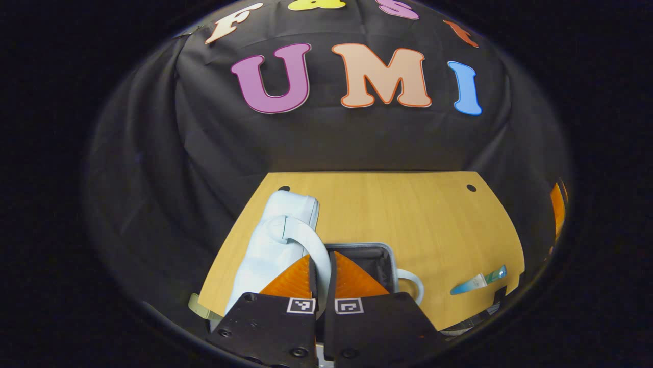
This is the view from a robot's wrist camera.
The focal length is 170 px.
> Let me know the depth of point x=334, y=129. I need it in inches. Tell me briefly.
23.3 inches or so.
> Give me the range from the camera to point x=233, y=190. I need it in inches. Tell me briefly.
Looks like 33.8 inches.
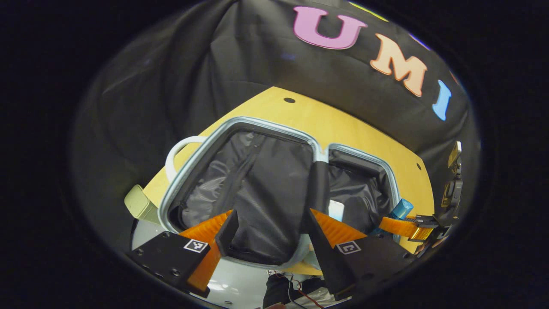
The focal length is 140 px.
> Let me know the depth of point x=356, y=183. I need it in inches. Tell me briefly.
11.8 inches or so.
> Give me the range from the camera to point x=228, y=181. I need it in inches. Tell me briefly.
Looks like 8.7 inches.
